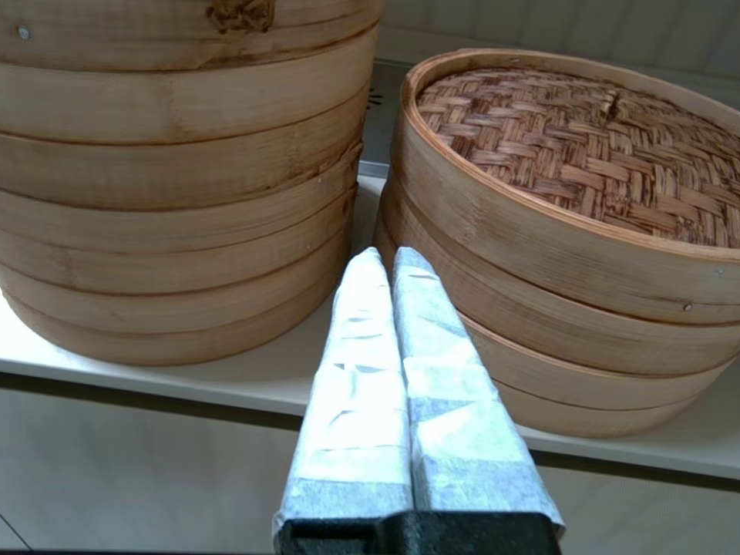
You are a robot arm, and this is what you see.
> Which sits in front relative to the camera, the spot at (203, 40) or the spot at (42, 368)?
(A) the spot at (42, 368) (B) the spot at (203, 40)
(B)
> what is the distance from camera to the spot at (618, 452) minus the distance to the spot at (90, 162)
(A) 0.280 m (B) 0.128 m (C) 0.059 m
(B)
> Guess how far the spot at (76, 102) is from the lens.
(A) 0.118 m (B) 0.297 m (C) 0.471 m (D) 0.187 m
(D)
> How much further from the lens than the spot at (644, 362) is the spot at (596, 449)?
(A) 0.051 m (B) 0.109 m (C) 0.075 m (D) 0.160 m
(A)
